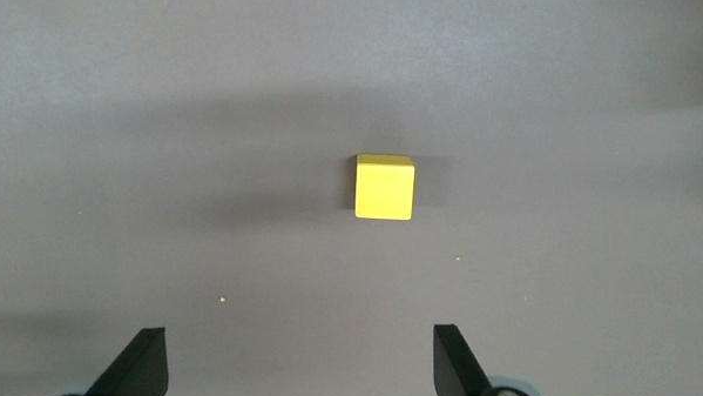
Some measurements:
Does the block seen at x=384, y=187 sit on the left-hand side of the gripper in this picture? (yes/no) no
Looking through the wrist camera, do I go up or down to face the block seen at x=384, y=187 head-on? up
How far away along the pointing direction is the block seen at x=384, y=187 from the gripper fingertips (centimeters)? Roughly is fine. 24
